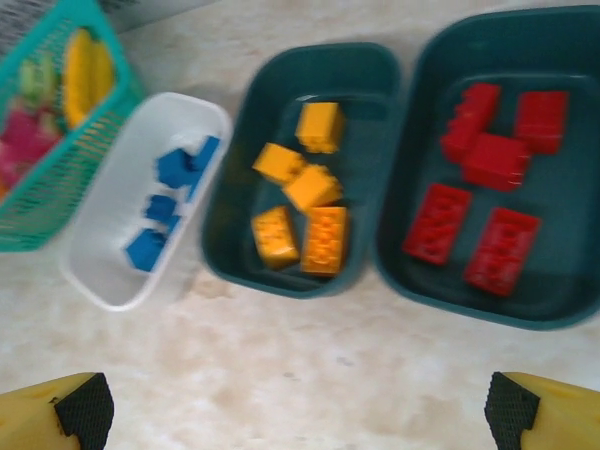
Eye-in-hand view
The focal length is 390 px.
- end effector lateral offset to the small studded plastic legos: right 24 mm
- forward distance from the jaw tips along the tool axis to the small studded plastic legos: 267 mm
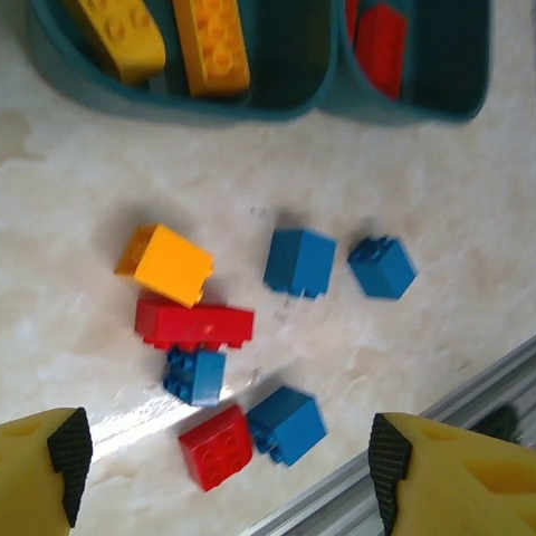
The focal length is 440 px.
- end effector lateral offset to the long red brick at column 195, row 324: left 19 mm
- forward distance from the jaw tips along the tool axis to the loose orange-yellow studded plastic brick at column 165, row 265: 142 mm
